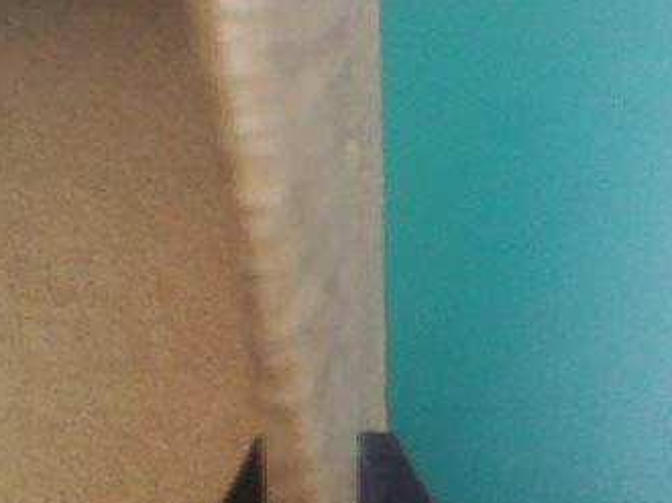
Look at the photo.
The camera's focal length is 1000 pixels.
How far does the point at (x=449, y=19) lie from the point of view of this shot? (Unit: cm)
54.6 centimetres.
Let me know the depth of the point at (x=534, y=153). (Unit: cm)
Around 48.7 centimetres.
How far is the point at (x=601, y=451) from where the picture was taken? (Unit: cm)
Looks like 40.9 centimetres.
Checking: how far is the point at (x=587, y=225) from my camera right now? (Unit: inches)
18.0 inches from the camera.
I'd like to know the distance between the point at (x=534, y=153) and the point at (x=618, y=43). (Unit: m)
I get 0.071 metres.
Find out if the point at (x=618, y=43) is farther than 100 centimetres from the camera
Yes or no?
No.
